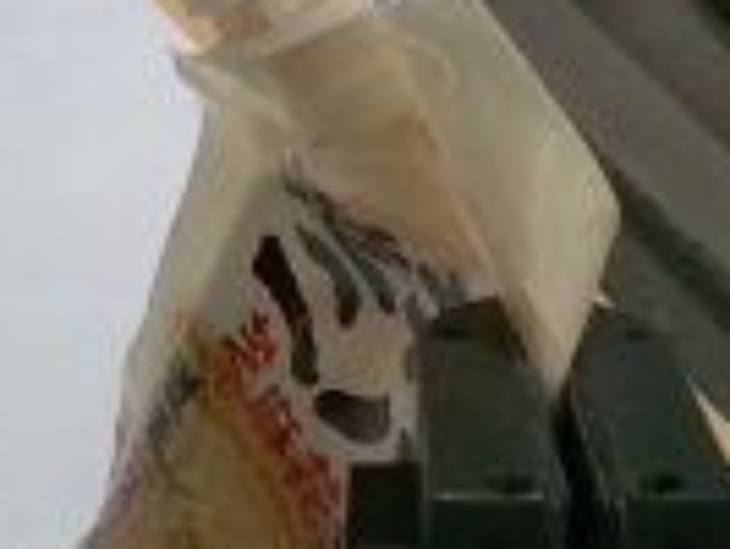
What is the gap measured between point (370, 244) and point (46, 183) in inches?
11.74

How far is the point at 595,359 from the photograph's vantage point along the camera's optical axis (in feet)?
0.330

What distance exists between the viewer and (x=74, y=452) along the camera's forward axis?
344 mm

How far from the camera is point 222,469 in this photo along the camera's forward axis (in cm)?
15.7

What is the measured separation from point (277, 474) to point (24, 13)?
13.16 inches

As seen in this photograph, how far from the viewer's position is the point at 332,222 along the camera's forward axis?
0.123 meters

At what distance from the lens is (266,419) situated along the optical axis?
14.5cm

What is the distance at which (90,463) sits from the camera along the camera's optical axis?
344mm

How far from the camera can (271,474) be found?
5.75 inches

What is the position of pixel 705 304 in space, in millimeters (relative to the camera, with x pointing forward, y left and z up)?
(1429, -414, -37)

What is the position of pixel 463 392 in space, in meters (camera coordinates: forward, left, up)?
(0.091, -0.008, -0.009)

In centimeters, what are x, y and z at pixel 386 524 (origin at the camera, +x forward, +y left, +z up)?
(8.8, -0.2, -1.8)

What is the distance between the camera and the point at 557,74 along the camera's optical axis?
5.194 feet

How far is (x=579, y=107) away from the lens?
1558mm

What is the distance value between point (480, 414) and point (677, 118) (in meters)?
1.609
